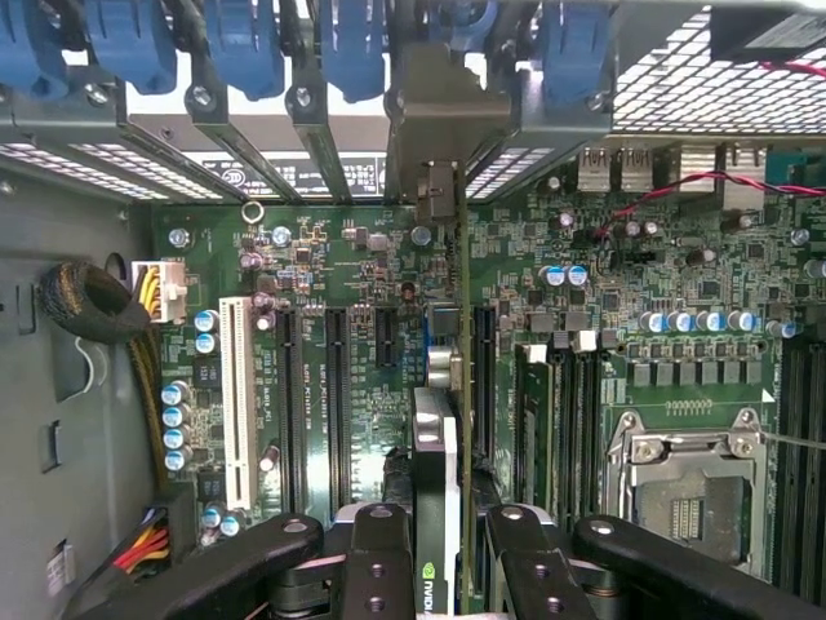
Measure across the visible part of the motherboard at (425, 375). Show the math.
Real size ≈ 27.4 cm
Edges: (163, 367), (781, 386)
Apparent size = √((781 − 163)² + (386 − 367)²) = 618 px
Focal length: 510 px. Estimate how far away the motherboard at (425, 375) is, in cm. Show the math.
Depth = focal length × real size / apparent size = 510 × 27.4 / 618 = 22.6 cm
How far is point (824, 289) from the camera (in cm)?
22.9
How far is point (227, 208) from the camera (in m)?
0.209
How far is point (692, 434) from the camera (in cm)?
22.5
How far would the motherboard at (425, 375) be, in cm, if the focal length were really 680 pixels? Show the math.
Depth = focal length × real size / apparent size = 680 × 27.4 / 618 = 30.1 cm
